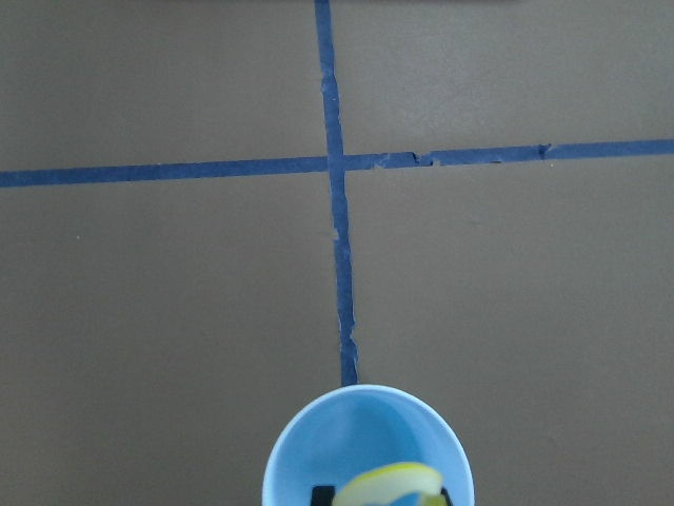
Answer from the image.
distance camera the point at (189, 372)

263 mm

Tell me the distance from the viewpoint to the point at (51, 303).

268 mm

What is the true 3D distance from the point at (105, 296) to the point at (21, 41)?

173 mm

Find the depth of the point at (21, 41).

302 mm

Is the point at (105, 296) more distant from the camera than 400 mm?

no

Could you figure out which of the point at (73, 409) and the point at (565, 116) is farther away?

the point at (565, 116)

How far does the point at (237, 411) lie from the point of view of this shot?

260 mm

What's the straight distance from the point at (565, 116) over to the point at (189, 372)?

271 mm

